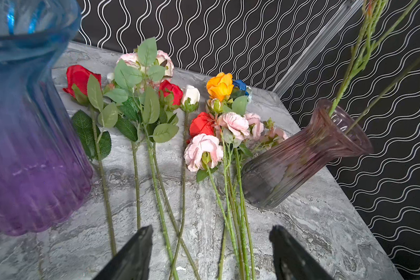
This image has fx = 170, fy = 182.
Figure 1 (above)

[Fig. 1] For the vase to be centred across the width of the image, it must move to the left.
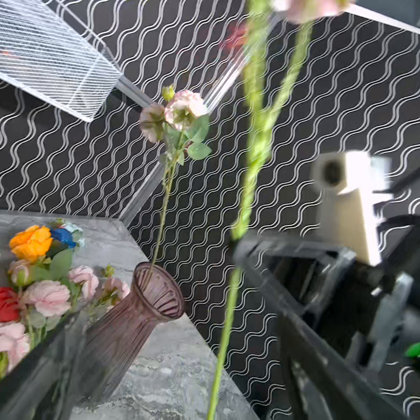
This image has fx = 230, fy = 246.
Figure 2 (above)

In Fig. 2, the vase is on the left.
